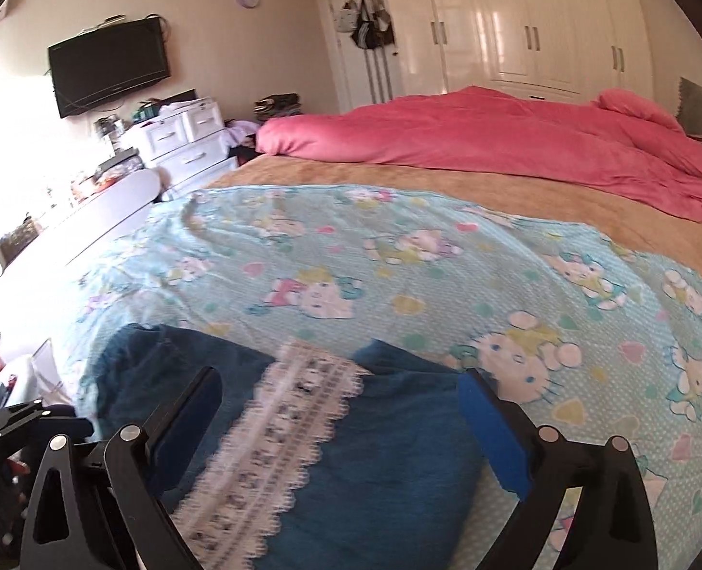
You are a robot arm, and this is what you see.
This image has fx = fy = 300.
[request] Which of the printed sheet near (391, 262) and the folded pants near (381, 483) is the camera farther from?
[reply] the printed sheet
[request] Of the two, the pink duvet near (487, 132) and pixel (312, 272), which one is farther back?
[reply] the pink duvet near (487, 132)
[request] how far away is pixel (458, 122) from the printed sheet near (391, 262)
Use cm.
[reply] 49.7 cm
[request] Farther one, pixel (458, 122) or pixel (149, 335)?
[reply] pixel (458, 122)
[request] Find the distance between the tan blanket near (391, 175) and the camera. Use cm.
[reply] 61.8 cm
